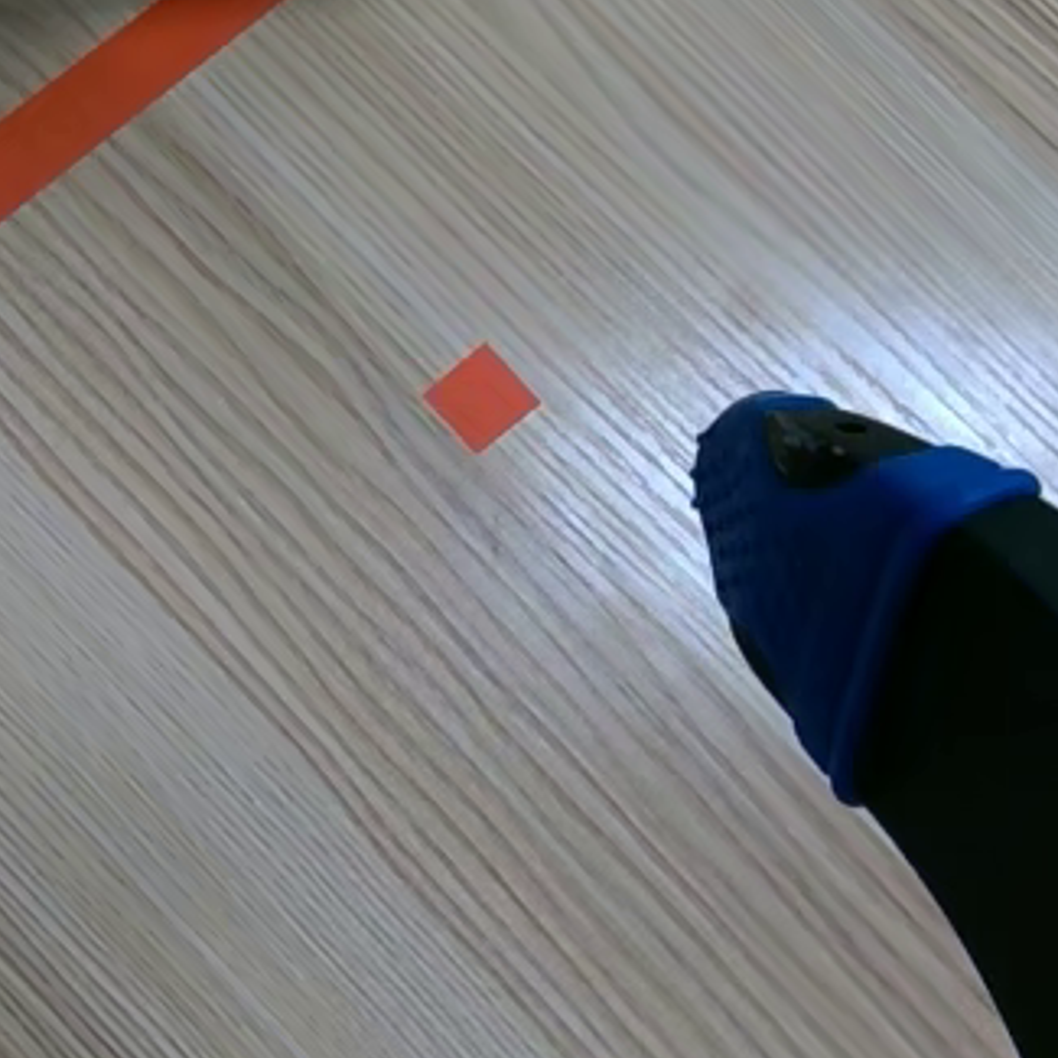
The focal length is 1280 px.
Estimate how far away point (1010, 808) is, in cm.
8.2
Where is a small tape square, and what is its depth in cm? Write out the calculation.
Location: (483, 398)
Edge pixels: (447, 426), (512, 372)
Apparent size = sqrt((512 - 447)^2 + (426 - 372)^2) = 85 px
True size ≈ 2.0 cm
Distance from the camera = focal length * true size / apparent size = 1280 * 2.0 / 85 = 30.1 cm
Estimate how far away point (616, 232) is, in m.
0.31
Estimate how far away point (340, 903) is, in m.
0.27
